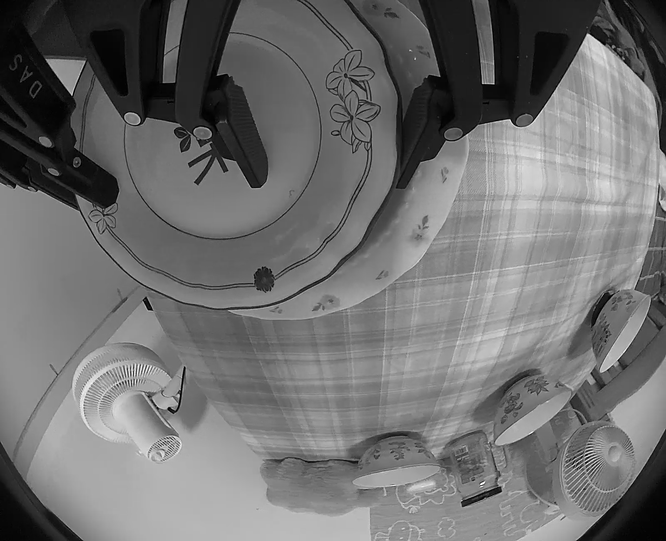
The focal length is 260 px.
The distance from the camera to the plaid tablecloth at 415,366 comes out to 9 inches.
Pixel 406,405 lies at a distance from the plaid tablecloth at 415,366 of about 3 inches.
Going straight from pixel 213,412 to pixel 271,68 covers 29 inches.
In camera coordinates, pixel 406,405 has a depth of 10 inches.
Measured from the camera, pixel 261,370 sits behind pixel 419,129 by 6 inches.
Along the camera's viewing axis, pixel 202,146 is 4 inches out.
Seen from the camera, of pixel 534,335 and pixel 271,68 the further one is pixel 534,335.
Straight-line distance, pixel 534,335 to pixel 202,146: 14 inches.
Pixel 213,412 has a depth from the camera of 21 inches.
